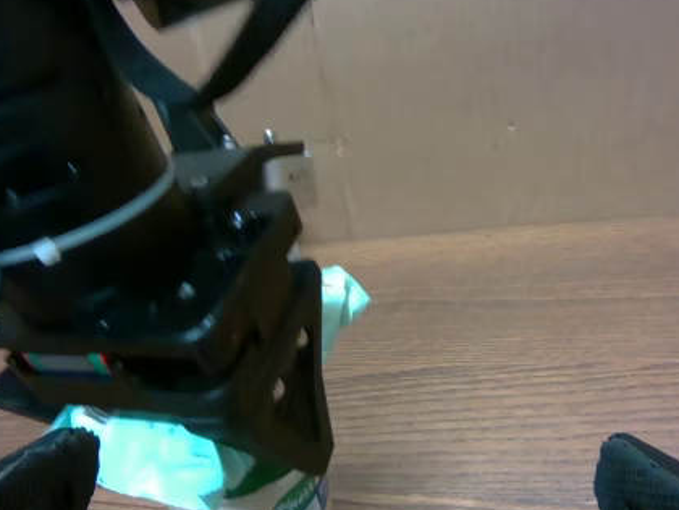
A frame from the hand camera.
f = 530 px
> Not the pixel distance, the real one: how far is the point at (615, 310) from the point at (369, 405)?
(A) 5.0 inches
(B) 8.7 inches
(C) 1.6 inches
(D) 2.8 inches
B
> Please tell me the depth of the point at (628, 496) as seen from the camera.
(A) 3.3 inches
(B) 5.9 inches
(C) 19.4 inches
(D) 10.7 inches
A
> How far is the point at (432, 154) from where the picture was taken?
(A) 247.9 inches
(B) 51.4 inches
(C) 23.4 inches
(D) 112.9 inches
C
> Which is the closer of the two, the point at (20, 221) or the point at (159, 480)?
(A) the point at (159, 480)
(B) the point at (20, 221)
B
